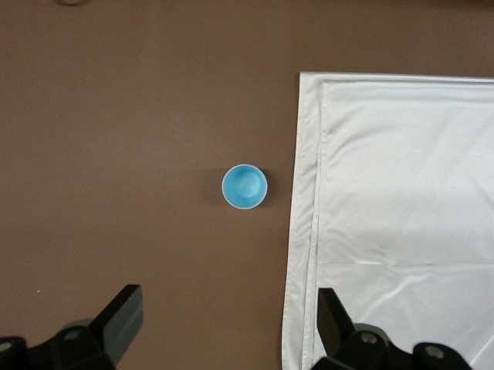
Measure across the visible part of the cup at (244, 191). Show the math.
Physical size ≈ 8.4 cm
Endpoints: (244, 164), (244, 209)
Size in pixels = 209 − 164 = 45 px
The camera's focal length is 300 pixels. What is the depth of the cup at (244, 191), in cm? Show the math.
Distance = focal length × physical size ÷ size in pixels = 300 × 8.4 ÷ 45 = 56.0 cm
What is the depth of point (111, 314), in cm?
12.0
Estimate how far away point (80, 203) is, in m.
0.603
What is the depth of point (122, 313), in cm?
12.7
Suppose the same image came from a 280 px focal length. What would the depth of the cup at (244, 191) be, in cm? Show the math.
Distance = focal length × physical size ÷ size in pixels = 280 × 8.4 ÷ 45 = 52.3 cm
